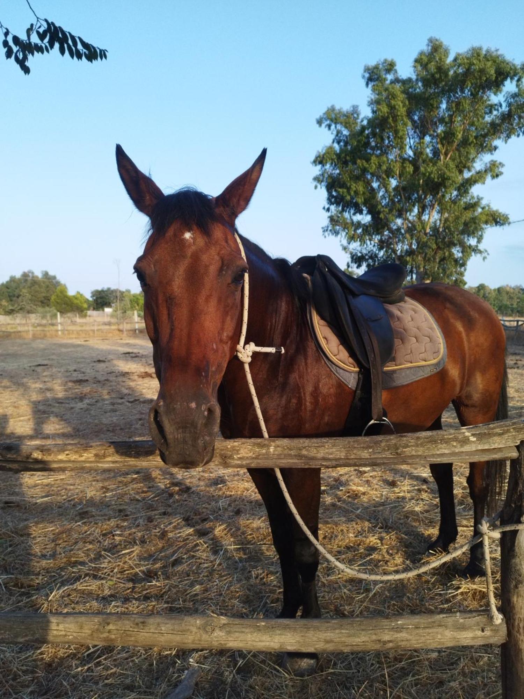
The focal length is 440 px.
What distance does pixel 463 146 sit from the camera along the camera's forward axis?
66.0 feet

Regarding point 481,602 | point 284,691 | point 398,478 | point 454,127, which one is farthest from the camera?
point 454,127

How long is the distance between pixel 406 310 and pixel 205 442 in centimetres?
204

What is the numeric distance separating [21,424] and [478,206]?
2080cm

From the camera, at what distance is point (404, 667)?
226cm

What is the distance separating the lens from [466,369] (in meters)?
3.29

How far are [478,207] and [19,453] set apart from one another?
2286 centimetres

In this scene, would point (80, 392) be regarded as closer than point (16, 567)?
No

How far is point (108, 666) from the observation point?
2314mm

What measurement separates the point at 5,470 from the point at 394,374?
2.06 m

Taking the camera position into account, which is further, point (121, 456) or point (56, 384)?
point (56, 384)

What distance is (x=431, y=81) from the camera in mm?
20031

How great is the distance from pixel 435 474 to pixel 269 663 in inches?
74.2

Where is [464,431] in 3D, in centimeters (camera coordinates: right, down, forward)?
(77, 31, 167)

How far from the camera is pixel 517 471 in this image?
164 centimetres

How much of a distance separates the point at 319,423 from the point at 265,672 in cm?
133

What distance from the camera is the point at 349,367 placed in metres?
2.33

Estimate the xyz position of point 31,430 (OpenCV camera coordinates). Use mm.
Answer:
(-3864, 1353, 7344)

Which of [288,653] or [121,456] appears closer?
[121,456]

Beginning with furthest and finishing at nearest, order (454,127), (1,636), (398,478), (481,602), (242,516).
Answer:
(454,127), (398,478), (242,516), (481,602), (1,636)

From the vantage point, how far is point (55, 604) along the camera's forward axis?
9.20 ft

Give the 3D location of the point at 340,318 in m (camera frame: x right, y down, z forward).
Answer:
(0.42, -0.17, 2.36)

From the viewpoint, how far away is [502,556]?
65.0 inches
